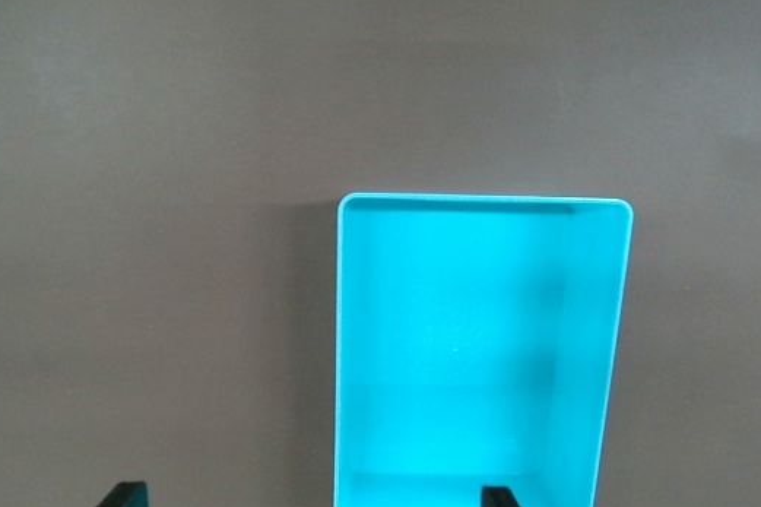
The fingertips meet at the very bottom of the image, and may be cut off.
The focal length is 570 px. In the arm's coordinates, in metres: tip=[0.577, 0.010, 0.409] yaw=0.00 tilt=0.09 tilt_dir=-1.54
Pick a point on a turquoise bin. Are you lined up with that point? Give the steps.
Turquoise bin: at (478, 301)
Spot straight below the gripper: (339, 289)
Offset right in the image ~ 0.138 m
Offset up in the image ~ -0.035 m
Image right, in the arm's axes = (cos(yaw), sin(yaw)) = (cos(0.00), sin(0.00)) = (1.000, 0.000)
Image up, in the arm's axes = (-sin(yaw), cos(yaw)) = (0.000, 1.000)
Move = offset right * image right + offset up * image up = 0.138 * (1.000, 0.000) + (-0.035) * (0.000, 1.000) = (0.138, -0.035) m
Goal = tip + move = (0.577, 0.010) + (0.138, -0.035) = (0.715, -0.025) m
Length of the move = sqrt(0.138**2 + (-0.035)**2) = 0.142 m
Lined up (within 0.02 m)? 0.142 >= 0.02, so no
